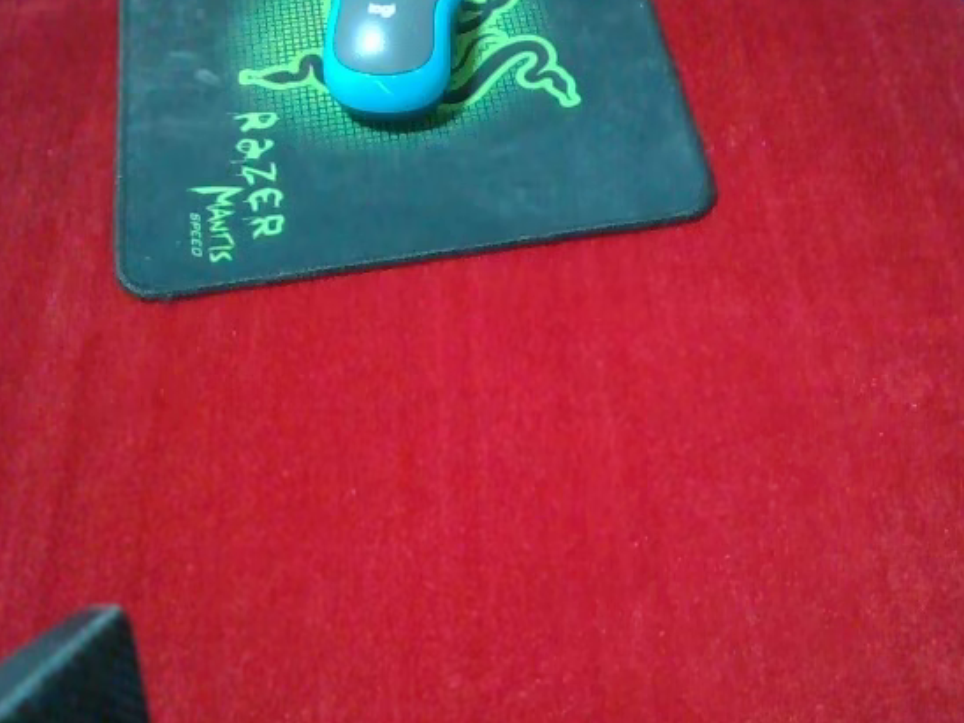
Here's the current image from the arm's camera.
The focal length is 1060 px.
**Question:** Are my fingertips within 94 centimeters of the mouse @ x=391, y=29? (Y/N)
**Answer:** Y.

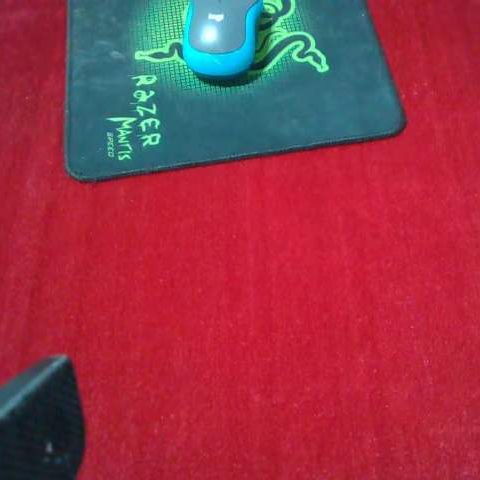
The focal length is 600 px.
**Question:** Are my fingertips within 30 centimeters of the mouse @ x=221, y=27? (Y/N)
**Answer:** N.

